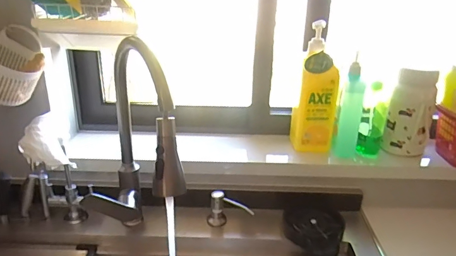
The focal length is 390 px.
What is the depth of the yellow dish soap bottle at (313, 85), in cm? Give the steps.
Endpoints: (325, 21), (307, 152)
Real size: about 28.7 cm
Size in the image = sqrt((325 - 307)^2 + (152 - 21)^2) = 132 px
Distance from the camera = focal length * real size / size in the image = 390 * 28.7 / 132 = 84.8 cm
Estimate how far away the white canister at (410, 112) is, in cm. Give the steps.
Endpoints: (419, 70), (401, 156)
Real size: about 19.7 cm
Size in the image = sqrt((419 - 401)^2 + (156 - 70)^2) = 88 px
Distance from the camera = focal length * real size / size in the image = 390 * 19.7 / 88 = 87.3 cm
